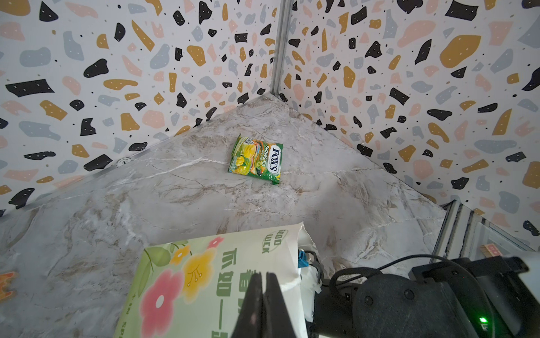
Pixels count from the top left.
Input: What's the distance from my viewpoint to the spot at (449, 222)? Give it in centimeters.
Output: Close to 52.3 cm.
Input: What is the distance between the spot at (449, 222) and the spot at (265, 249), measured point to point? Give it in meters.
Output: The distance is about 0.612 m.
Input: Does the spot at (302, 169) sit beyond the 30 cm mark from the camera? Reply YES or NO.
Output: YES
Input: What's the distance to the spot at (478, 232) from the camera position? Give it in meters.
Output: 0.515 m.
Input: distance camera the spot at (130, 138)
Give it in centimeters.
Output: Around 52.5 cm.
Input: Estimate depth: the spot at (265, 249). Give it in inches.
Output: Looks like 7.4 in.
